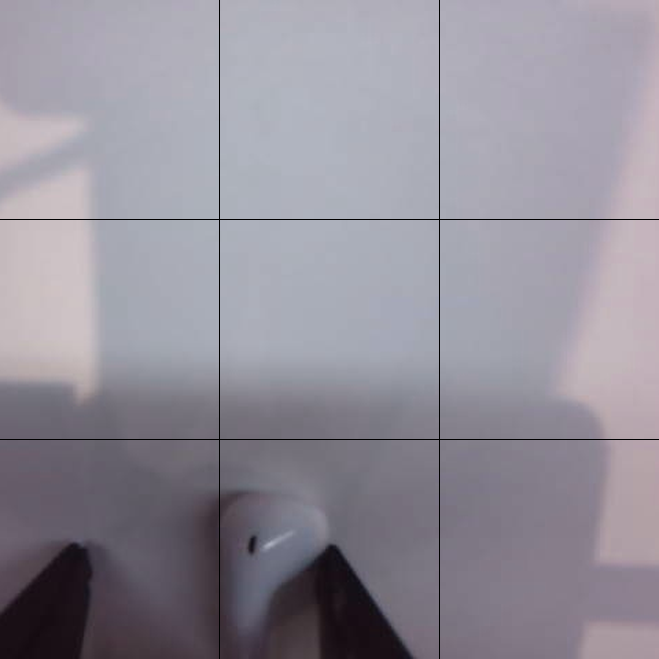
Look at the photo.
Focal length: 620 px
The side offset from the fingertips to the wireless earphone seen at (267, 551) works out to 0.9 cm to the right.
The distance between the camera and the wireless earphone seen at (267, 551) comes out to 9.5 cm.
